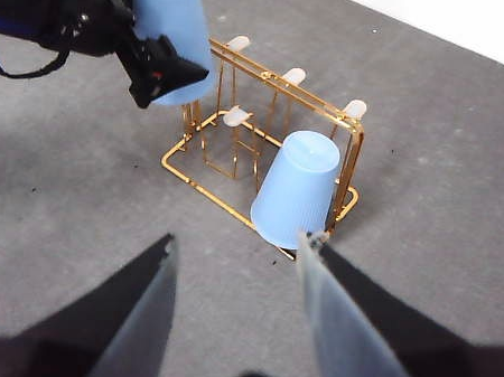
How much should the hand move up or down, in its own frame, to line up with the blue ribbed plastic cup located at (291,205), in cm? down: 15.3
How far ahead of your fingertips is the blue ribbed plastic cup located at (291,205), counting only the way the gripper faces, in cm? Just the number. 31.5
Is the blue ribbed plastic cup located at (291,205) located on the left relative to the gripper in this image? no
